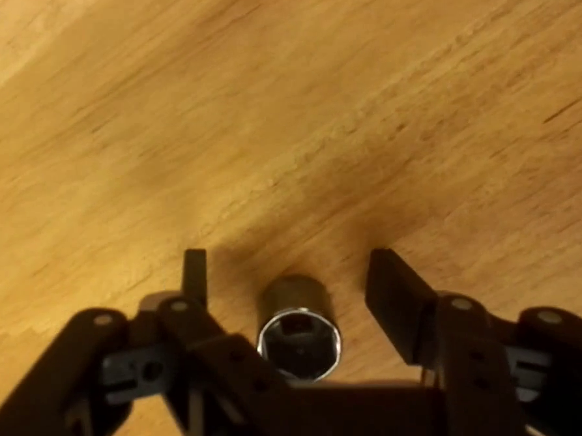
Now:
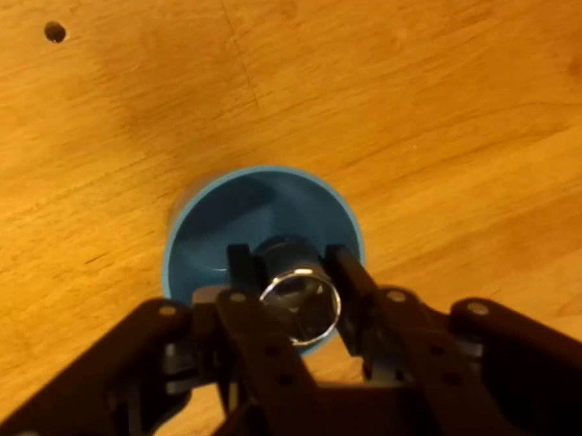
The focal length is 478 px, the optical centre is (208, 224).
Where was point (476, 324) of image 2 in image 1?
on the gripper
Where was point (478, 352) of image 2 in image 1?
on the gripper
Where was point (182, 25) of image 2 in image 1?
out of view
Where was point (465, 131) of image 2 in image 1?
out of view
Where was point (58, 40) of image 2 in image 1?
out of view
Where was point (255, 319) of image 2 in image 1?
on the gripper
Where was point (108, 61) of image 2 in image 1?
out of view
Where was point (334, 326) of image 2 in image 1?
on the gripper
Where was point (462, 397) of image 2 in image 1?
on the gripper
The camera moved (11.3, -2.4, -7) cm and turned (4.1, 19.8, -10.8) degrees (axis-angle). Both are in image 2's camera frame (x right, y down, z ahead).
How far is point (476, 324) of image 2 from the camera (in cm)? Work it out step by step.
Match in image 1: it moves with the camera, so can't triangulate
Depth ≈ 11.6 cm
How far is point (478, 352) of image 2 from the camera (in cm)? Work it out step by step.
Match in image 1: it moves with the camera, so can't triangulate
Depth ≈ 11.4 cm
